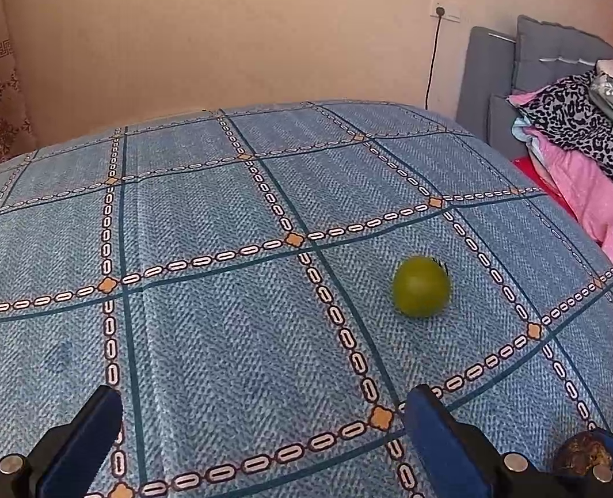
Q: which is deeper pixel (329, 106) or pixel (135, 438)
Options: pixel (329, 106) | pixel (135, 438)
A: pixel (329, 106)
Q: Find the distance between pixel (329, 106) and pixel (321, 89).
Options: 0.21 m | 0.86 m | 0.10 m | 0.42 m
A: 0.86 m
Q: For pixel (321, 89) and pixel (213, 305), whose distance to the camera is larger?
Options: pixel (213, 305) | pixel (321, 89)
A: pixel (321, 89)
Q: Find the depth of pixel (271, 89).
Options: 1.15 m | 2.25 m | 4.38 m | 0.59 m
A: 1.15 m
